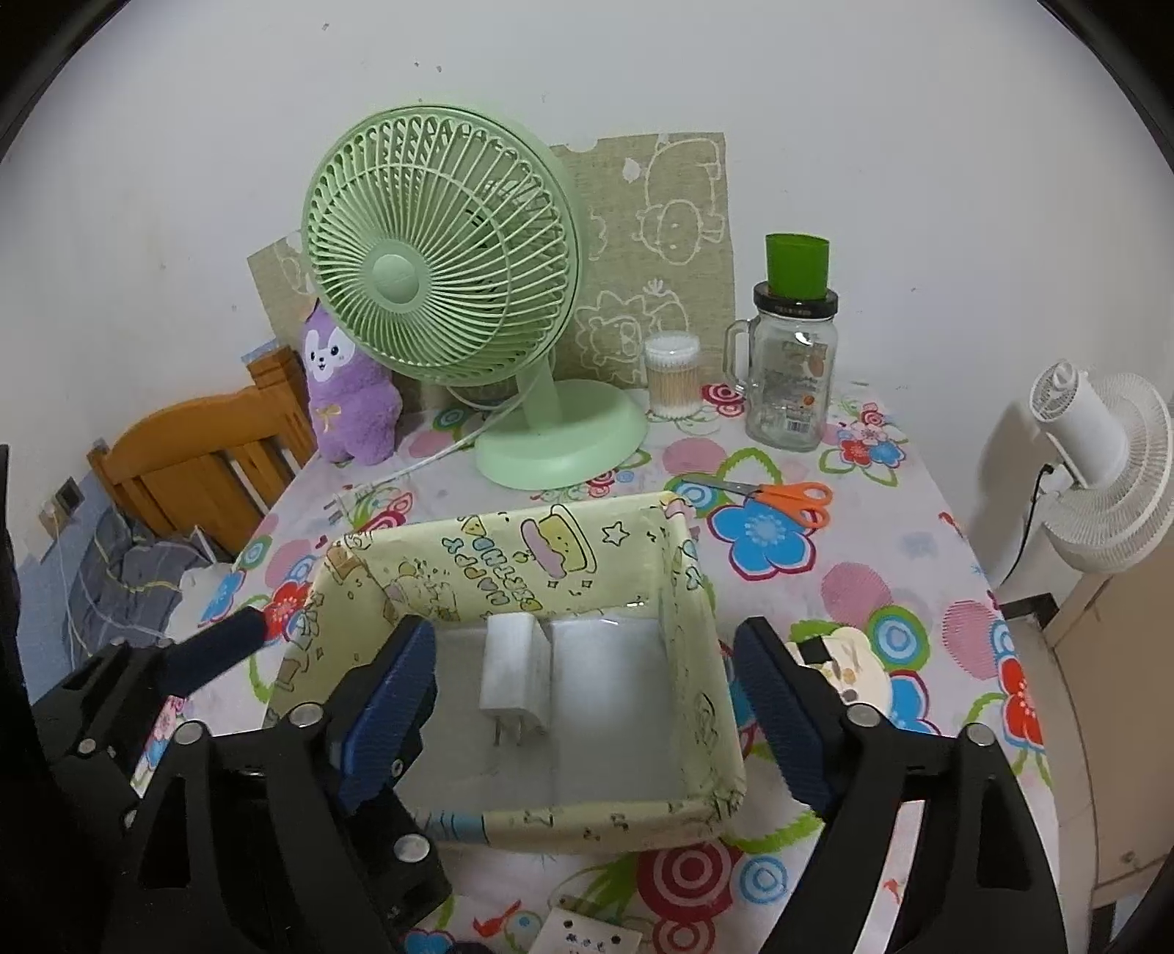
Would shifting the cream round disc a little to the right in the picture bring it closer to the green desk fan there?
no
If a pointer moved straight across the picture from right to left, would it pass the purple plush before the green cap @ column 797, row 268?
no
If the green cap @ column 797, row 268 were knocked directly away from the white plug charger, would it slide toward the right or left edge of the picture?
right
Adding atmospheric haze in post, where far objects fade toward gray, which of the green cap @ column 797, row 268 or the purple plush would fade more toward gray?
the purple plush
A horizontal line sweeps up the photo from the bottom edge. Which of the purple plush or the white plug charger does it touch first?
the white plug charger
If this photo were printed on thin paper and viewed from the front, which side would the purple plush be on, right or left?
left
